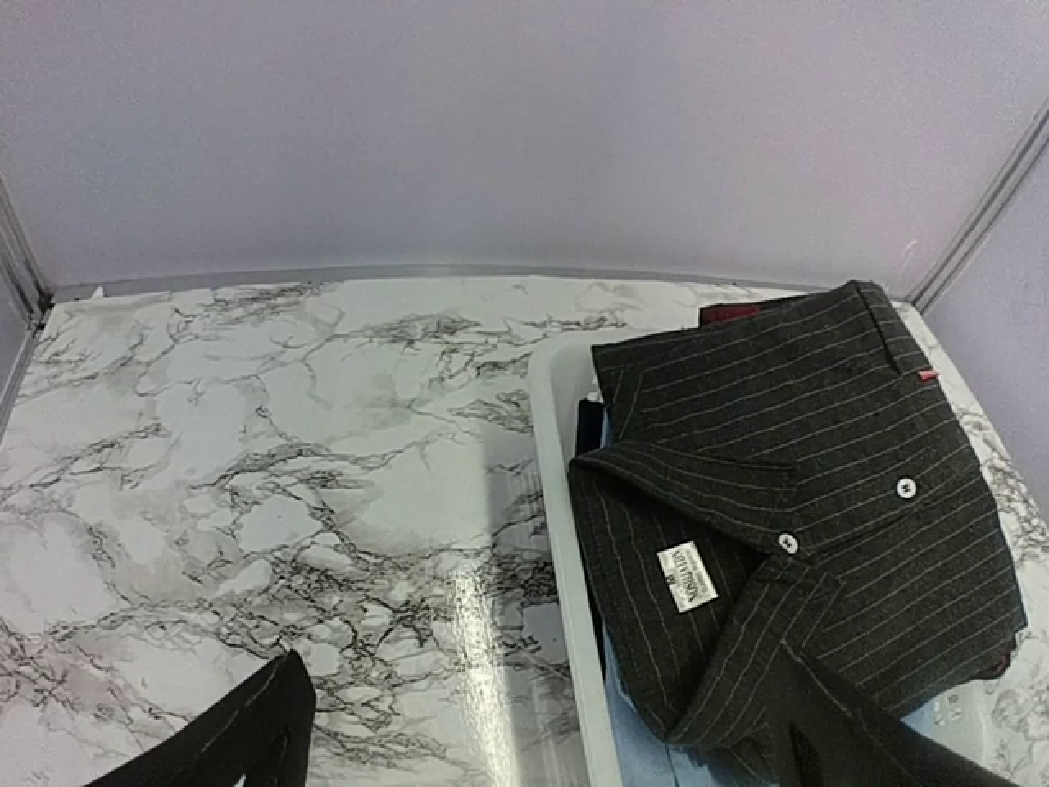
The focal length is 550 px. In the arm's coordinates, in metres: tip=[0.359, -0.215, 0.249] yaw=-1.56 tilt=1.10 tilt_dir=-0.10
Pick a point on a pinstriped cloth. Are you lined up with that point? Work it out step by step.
Pinstriped cloth: pixel (774, 425)
Going straight down, the gripper lands at: (455, 743)
Offset right in the picture: about 0.157 m
Offset up in the picture: about 0.150 m
Picture right, in the arm's axes = (cos(yaw), sin(yaw)) = (cos(-1.56), sin(-1.56)) = (0.011, -1.000)
Picture up, in the arm's axes = (-sin(yaw), cos(yaw)) = (1.000, 0.011)
Move = offset right * picture right + offset up * picture up = 0.157 * (0.011, -1.000) + 0.150 * (1.000, 0.011) = (0.152, -0.155) m
New position = tip + move = (0.359, -0.215) + (0.152, -0.155) = (0.511, -0.370) m
Distance to move = sqrt(0.152^2 + (-0.155)^2) = 0.217 m
Lined up (within 0.02 m)? 0.217 >= 0.02, so no
